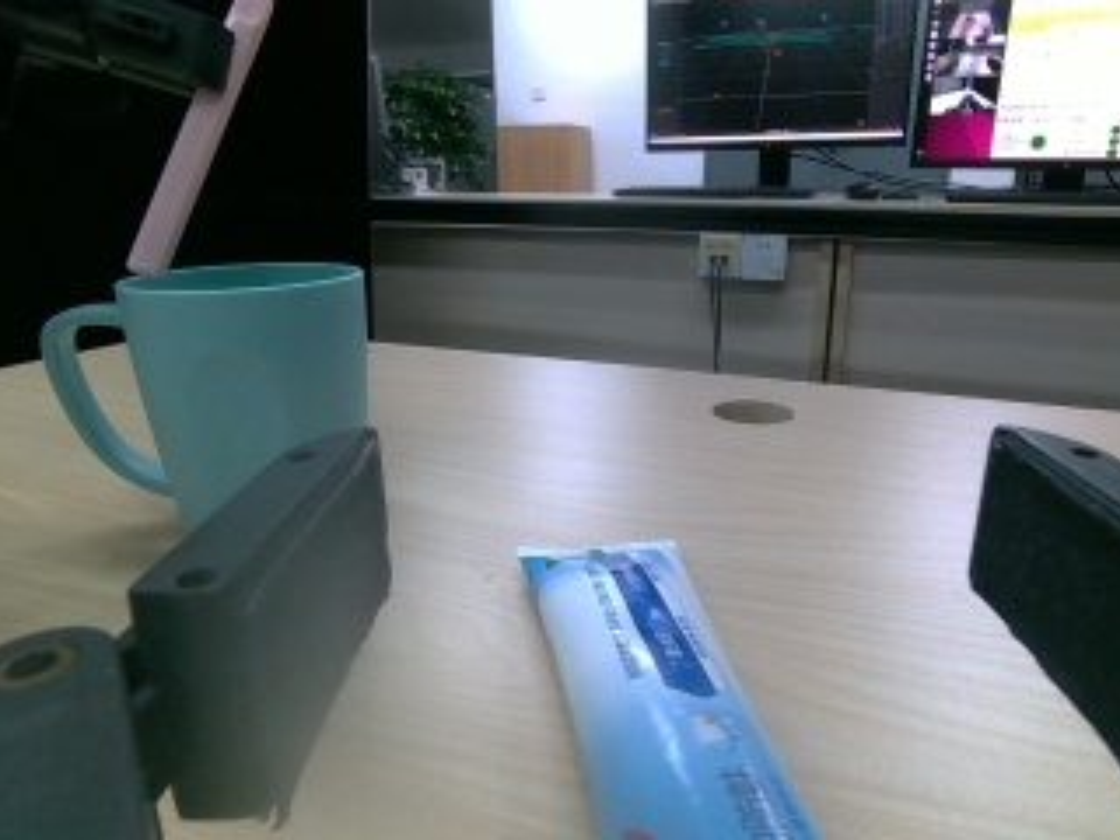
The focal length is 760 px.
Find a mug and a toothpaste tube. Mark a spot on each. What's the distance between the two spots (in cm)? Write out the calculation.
Mug: pixel (246, 334), depth ≈ 25.7 cm
Toothpaste tube: pixel (684, 771), depth ≈ 13.9 cm
Difference across the image ≈ 16.6 cm
Depth difference = 25.7 - 13.9 = 11.8 cm
Straight-line distance = √(difference across the image² + depth difference²) = √(16.6² + 11.8²) = 20.4 cm
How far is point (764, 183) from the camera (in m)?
1.825
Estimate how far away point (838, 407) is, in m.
0.472
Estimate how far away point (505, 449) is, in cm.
39.9
